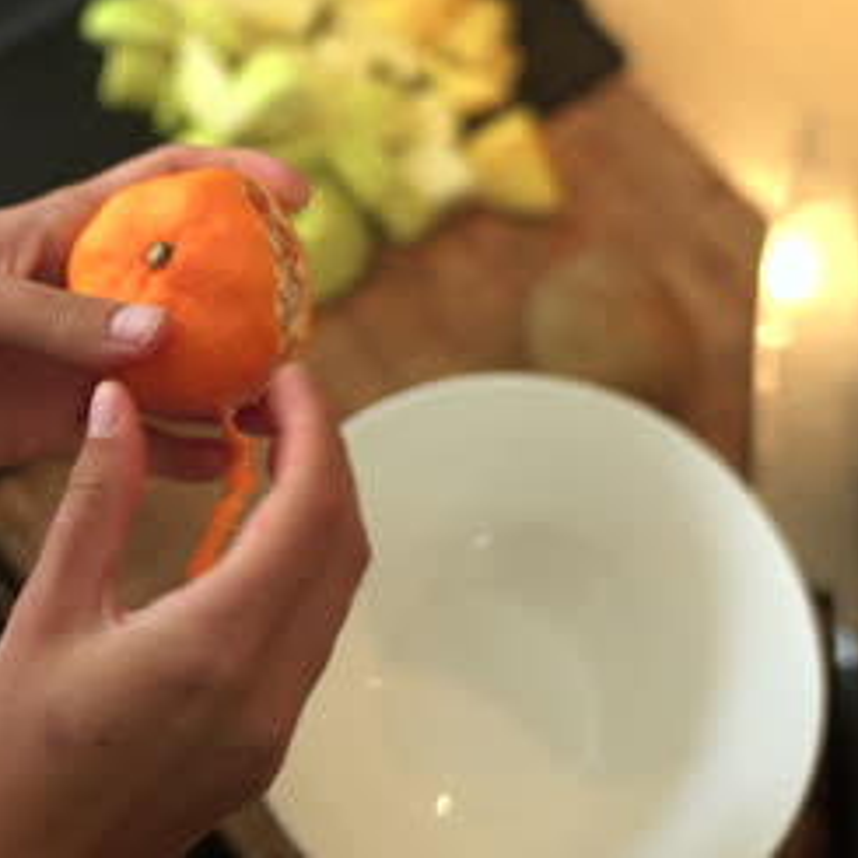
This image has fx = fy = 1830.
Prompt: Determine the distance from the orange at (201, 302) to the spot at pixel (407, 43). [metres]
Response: 0.249

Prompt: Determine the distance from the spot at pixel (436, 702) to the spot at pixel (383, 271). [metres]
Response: 0.161

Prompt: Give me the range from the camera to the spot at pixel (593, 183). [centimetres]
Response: 65.4

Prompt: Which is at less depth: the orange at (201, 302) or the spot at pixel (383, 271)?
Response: orange at (201, 302)

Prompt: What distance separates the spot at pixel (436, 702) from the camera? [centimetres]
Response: 55.8

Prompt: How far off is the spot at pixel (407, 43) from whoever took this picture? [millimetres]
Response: 658

